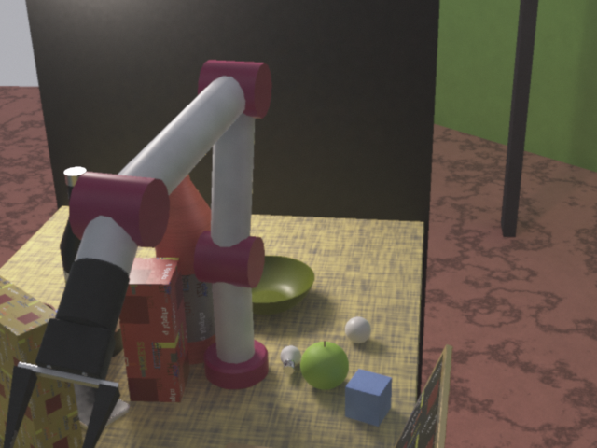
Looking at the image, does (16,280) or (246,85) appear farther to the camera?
(16,280)

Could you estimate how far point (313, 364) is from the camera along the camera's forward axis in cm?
119.6

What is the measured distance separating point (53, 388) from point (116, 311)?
25.0cm

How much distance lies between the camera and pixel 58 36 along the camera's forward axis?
1687 millimetres

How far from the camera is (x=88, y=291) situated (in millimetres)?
809

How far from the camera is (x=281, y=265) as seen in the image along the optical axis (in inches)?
59.20

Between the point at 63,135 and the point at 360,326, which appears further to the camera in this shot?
the point at 63,135

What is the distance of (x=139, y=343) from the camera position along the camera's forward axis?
116.6 cm

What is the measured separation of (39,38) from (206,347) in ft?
2.603

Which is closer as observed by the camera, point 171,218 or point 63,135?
point 171,218

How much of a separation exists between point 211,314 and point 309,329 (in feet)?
0.605

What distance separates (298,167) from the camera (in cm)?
172.9

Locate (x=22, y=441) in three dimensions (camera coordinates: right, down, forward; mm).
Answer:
(-347, 274, 1055)

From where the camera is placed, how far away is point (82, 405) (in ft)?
3.903

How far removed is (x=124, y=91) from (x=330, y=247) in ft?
1.735

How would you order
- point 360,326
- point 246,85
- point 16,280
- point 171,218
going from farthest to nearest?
point 16,280 → point 360,326 → point 171,218 → point 246,85

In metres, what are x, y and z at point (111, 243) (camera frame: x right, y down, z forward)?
(-0.186, 0.019, 0.837)

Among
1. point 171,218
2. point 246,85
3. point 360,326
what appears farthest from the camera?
point 360,326

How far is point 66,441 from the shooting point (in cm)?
105.2

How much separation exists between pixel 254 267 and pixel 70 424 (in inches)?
12.52

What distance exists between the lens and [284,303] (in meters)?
1.371

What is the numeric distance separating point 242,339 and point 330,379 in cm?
13.8

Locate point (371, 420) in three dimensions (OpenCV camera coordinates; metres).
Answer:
(0.099, 0.267, 1.150)
